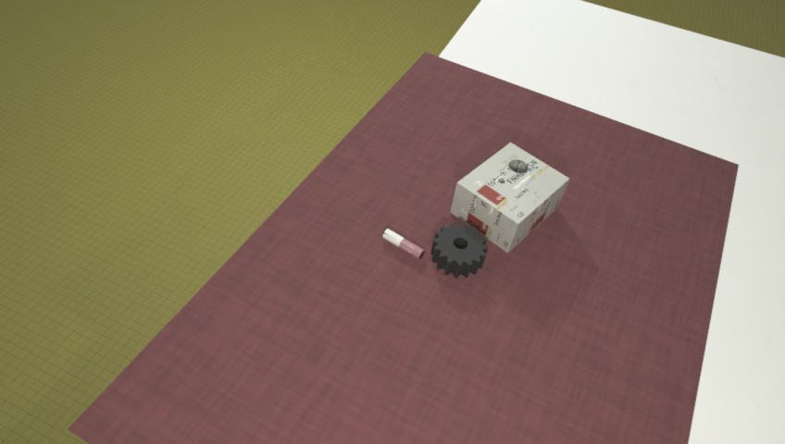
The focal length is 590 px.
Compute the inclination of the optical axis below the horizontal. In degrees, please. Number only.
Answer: 48
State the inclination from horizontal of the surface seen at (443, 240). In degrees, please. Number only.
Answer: 1
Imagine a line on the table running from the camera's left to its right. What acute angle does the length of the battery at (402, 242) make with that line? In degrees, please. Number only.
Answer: 36
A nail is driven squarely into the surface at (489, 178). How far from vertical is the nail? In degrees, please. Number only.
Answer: 0
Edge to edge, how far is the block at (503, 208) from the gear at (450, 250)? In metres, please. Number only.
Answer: 0.015
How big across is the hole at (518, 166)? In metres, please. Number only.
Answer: 0.021
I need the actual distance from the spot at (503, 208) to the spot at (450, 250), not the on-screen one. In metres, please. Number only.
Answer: 0.066
